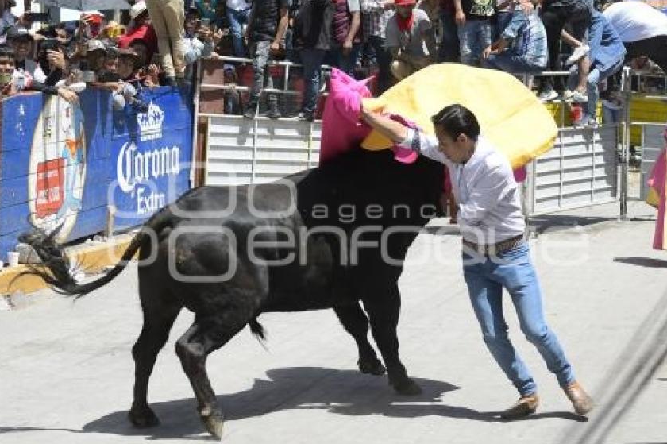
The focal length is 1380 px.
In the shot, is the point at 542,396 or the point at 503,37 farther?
the point at 503,37

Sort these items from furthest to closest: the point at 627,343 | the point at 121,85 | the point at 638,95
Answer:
the point at 638,95 > the point at 121,85 > the point at 627,343

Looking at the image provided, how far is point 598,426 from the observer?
23.9ft

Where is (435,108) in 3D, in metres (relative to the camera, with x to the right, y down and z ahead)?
(0.59, -0.65, 7.92)

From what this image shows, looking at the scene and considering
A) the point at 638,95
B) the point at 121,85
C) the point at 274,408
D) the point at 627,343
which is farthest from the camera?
the point at 638,95

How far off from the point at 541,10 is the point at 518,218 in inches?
278

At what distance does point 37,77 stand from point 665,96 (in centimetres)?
659

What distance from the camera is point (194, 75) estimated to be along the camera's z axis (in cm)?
1361

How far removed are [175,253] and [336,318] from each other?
10.3ft

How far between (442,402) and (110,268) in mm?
4647

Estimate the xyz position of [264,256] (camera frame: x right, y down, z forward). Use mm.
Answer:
(-374, 188, 7414)

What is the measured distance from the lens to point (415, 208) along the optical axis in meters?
8.01

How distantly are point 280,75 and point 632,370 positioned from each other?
21.7ft

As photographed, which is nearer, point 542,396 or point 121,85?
point 542,396

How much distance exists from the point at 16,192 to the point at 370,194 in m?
3.94

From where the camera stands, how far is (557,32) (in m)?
13.9

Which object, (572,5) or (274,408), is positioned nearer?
(274,408)

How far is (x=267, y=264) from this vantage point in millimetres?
7418

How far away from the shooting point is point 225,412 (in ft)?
25.5

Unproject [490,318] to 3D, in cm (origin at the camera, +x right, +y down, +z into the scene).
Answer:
(84, 52, 740)

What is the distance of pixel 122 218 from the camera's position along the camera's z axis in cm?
1251

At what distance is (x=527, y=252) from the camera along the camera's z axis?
736 cm

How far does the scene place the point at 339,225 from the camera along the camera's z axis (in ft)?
25.4
